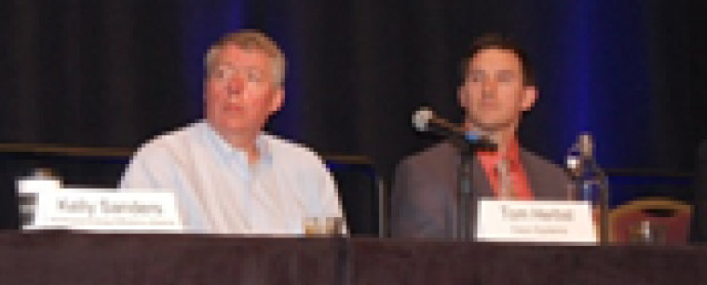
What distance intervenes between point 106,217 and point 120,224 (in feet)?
0.09

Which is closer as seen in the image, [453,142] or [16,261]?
[16,261]

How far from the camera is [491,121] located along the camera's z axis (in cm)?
382

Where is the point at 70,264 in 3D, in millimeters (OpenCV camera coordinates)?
(-397, 170, 2259)

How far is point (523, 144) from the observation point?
610 cm

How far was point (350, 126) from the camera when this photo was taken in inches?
231

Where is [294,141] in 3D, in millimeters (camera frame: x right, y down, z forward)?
(-210, -5, 5789)

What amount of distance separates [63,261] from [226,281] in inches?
9.6

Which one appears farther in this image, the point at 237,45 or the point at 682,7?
the point at 682,7

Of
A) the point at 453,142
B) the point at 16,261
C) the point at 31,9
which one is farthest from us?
the point at 31,9

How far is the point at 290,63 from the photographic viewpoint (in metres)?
5.81

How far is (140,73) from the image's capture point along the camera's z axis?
18.3ft

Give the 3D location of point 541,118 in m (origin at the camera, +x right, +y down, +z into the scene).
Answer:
(0.71, -0.09, 6.16)

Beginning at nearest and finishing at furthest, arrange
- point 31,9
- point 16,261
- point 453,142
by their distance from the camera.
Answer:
point 16,261
point 453,142
point 31,9

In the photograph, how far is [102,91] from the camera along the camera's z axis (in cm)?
551

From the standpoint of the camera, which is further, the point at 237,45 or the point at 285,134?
the point at 285,134

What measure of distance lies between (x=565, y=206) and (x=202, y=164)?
3.29 ft

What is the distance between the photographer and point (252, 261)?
238 cm

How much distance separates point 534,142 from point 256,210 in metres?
2.75

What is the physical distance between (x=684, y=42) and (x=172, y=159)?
3402 mm

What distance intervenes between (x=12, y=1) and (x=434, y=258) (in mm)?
3281

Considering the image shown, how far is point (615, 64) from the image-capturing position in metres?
6.30

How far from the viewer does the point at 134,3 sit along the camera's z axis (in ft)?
18.3
